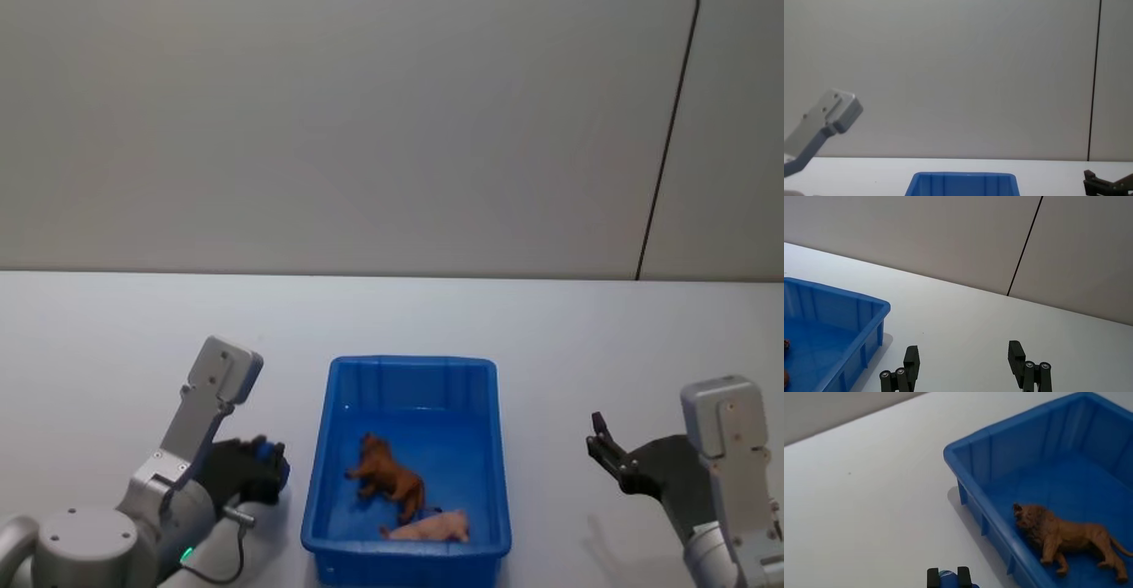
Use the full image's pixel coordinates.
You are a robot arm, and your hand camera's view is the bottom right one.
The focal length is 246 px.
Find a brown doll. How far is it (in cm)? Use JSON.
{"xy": [1068, 536], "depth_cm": 20.2}
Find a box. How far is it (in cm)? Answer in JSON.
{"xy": [1008, 422], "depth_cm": 24.5}
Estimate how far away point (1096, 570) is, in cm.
20.5
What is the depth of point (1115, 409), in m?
0.235
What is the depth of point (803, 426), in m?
0.422
